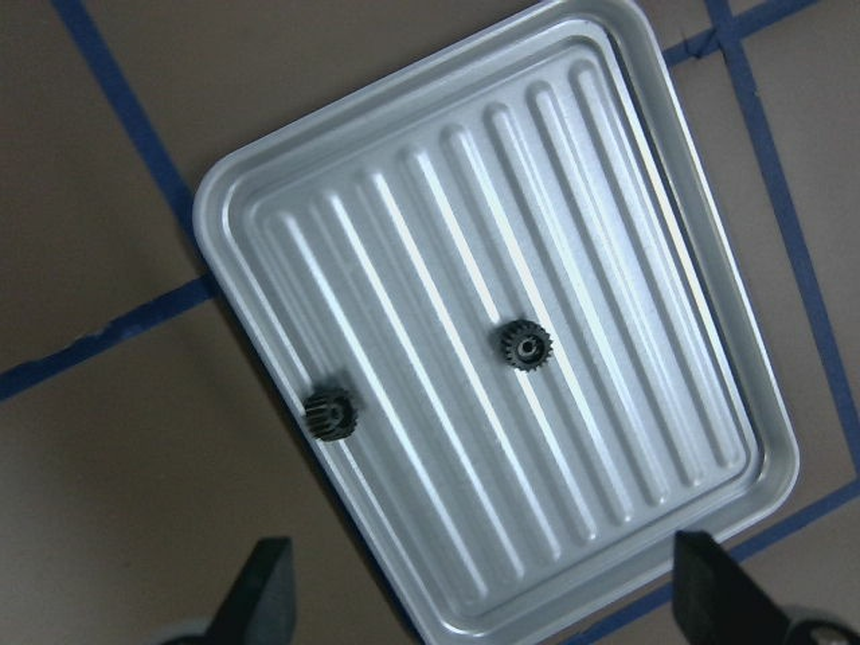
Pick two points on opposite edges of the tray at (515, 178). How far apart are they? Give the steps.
Real size ≈ 26.3 cm
Edge pixels: (394, 75), (647, 581)
Size in pixels = √((647 − 394)² + (581 − 75)²) = 566 px
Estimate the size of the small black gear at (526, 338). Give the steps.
Real size ≈ 2.2 cm
Edge pixels: (526, 320), (526, 370)
Size in pixels = 370 − 320 = 50 px
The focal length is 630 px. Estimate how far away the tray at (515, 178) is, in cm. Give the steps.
Distance from the camera = focal length × real size ÷ size in pixels = 630 × 26.3 ÷ 566 = 29.3 cm
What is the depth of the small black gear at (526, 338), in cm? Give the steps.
Distance from the camera = focal length × real size ÷ size in pixels = 630 × 2.2 ÷ 50 = 27.7 cm
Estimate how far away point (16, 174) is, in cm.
24.0
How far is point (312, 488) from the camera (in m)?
0.282
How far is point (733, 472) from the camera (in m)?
0.312
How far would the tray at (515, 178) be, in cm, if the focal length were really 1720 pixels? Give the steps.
Distance from the camera = focal length × real size ÷ size in pixels = 1720 × 26.3 ÷ 566 = 79.9 cm
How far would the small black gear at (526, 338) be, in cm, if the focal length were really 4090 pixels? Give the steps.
Distance from the camera = focal length × real size ÷ size in pixels = 4090 × 2.2 ÷ 50 = 180.0 cm
